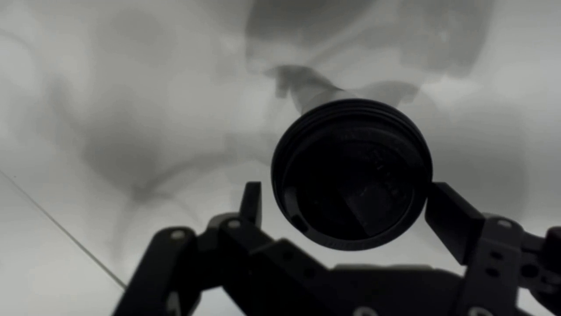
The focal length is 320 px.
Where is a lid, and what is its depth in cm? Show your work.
Location: (350, 171)
Edges: (274, 151), (426, 196)
Span in pixels = √((426 − 274)² + (196 − 151)²) = 159 px
True span ≈ 7.8 cm
Distance = focal length × true span / span in pixels = 320 × 7.8 / 159 = 15.7 cm
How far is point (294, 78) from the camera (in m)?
0.23
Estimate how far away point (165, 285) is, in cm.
8.6
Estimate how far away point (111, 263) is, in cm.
31.3
